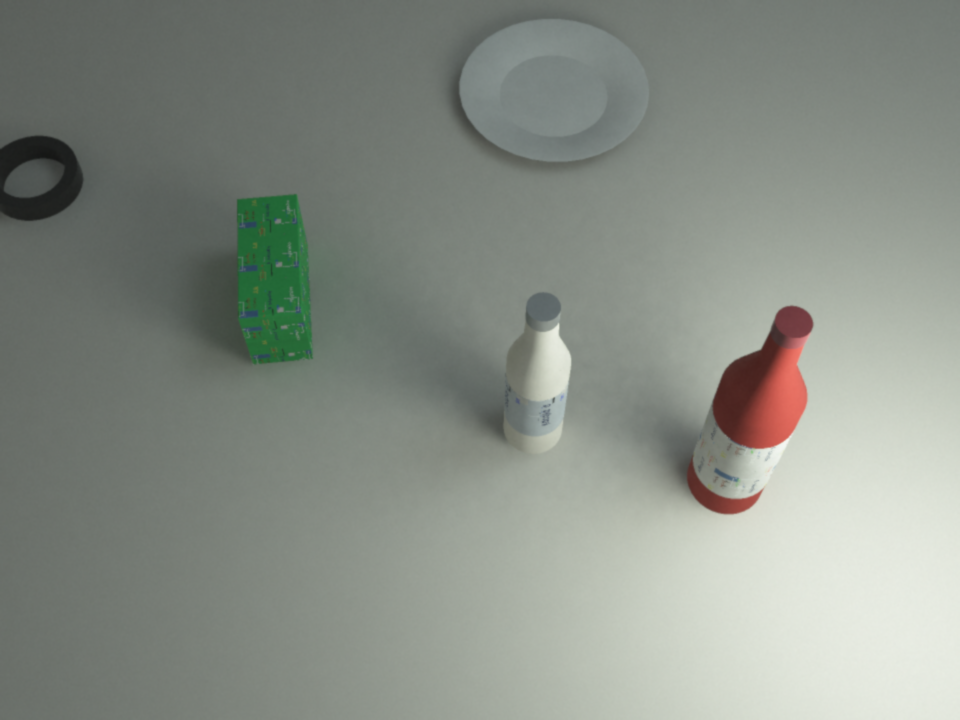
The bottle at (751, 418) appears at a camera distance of 1.01 m.
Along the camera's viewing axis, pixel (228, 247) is 1.33 m out.
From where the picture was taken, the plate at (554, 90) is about 1.44 m away.
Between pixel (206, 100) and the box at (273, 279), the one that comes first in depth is the box at (273, 279).
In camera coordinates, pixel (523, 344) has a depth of 1.07 m.
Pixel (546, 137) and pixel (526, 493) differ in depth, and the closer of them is pixel (526, 493).
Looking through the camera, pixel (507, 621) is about 1.12 m away.
